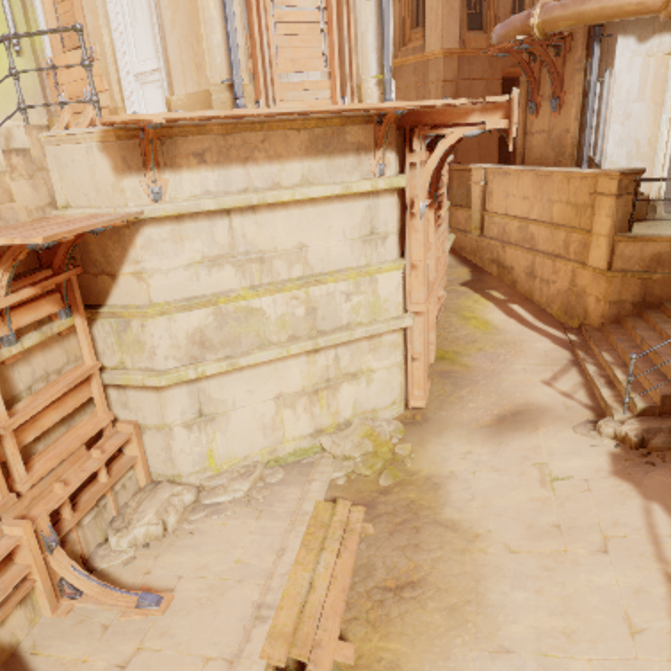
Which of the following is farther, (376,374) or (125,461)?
(376,374)

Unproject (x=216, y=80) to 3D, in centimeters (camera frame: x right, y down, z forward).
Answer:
(-186, -388, 916)

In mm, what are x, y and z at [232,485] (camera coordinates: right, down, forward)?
(-1540, 2250, 8260)

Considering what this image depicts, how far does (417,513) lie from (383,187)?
4.76 meters

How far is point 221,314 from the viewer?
7.98 meters

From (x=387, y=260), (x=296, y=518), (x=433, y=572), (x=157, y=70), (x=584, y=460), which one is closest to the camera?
(x=433, y=572)

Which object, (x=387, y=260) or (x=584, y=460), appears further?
(x=387, y=260)

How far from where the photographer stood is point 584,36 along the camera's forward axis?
39.9 ft

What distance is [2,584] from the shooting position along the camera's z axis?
561 centimetres

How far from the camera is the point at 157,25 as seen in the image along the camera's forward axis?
32.2 ft

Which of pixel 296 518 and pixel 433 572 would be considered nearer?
pixel 433 572

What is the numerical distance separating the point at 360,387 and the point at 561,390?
3.65m

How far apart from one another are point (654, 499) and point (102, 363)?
7674 millimetres

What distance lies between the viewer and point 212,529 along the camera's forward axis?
24.6ft

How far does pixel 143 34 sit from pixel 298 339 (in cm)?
617

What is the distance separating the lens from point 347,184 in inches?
330

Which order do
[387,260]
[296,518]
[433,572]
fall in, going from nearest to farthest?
[433,572], [296,518], [387,260]

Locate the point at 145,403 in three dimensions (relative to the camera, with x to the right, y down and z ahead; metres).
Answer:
(-2.71, 0.99, 7.97)

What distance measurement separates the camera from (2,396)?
6264 millimetres

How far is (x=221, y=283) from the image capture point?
7.96 meters

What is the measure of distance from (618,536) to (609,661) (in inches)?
68.6

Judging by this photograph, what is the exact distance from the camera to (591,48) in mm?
12073

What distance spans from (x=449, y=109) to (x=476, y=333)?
217 inches
